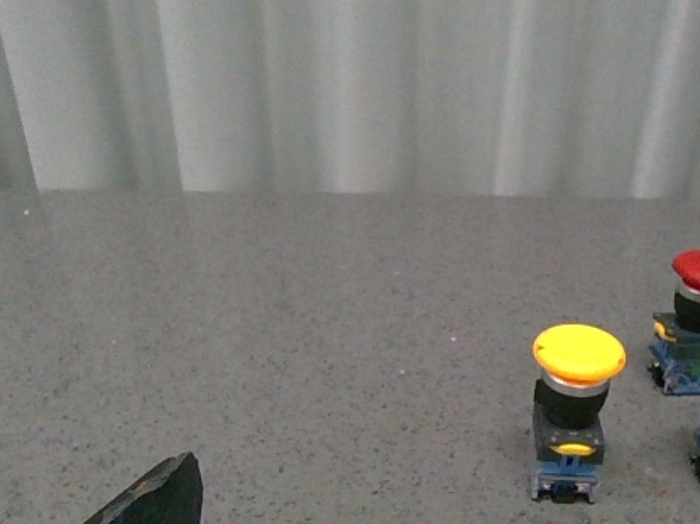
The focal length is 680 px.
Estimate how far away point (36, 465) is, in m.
0.323
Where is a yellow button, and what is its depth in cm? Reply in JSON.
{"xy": [582, 355], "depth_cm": 27.7}
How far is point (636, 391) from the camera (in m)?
0.384
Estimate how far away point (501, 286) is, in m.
0.502
